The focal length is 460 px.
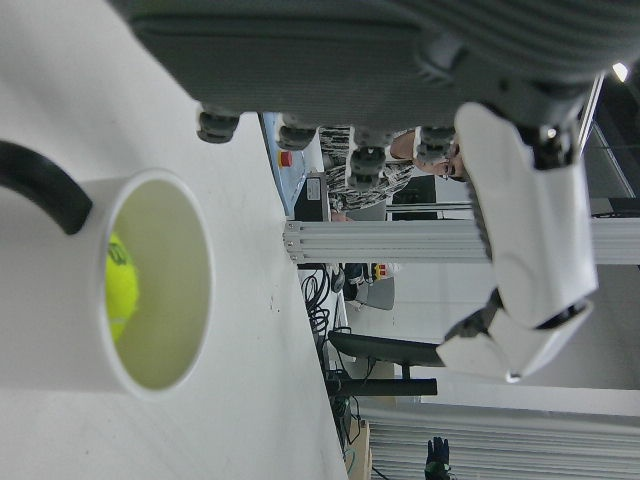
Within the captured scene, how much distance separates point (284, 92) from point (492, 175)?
59mm

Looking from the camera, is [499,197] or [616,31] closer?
[616,31]

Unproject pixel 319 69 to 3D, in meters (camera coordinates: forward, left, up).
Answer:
(0.091, 0.000, 0.033)

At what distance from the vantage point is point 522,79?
0.274ft

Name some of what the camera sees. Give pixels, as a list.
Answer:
- cup [205,299]
- ball [122,290]

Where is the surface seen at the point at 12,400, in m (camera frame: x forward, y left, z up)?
(0.224, 0.151, -0.079)

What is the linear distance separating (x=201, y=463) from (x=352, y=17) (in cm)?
44.6

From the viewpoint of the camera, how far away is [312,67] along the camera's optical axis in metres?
0.09

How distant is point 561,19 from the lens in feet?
0.22

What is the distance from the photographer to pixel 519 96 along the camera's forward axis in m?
0.09

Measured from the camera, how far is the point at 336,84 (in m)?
0.10

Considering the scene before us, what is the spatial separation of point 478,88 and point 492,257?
0.238 ft

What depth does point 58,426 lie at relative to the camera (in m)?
0.26

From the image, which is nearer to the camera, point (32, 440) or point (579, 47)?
point (579, 47)

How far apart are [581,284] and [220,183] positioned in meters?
0.37

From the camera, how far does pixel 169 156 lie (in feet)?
1.22

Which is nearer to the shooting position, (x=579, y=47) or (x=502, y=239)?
(x=579, y=47)

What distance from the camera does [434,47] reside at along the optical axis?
0.08 meters
